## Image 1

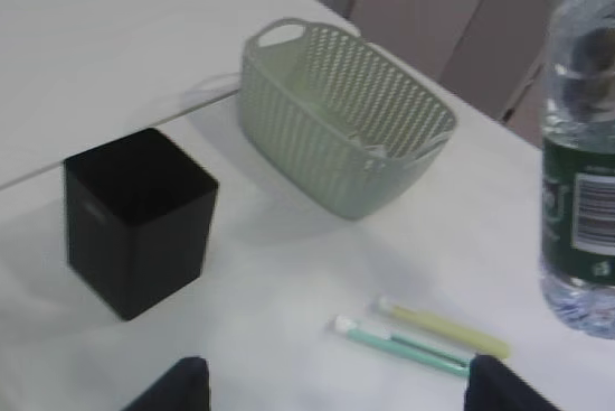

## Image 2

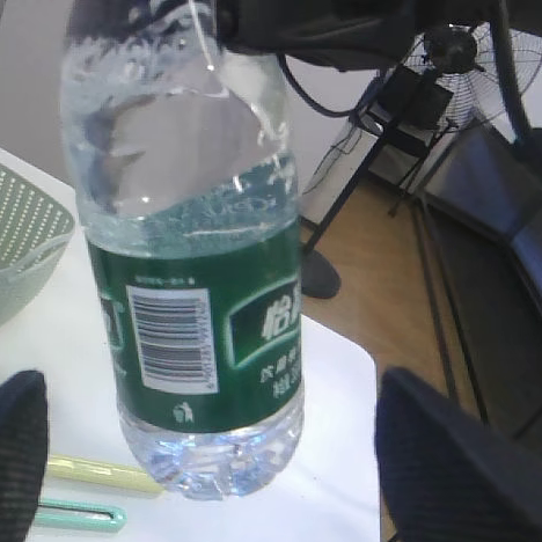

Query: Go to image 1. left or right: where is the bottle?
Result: Right
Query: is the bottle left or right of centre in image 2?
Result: Left
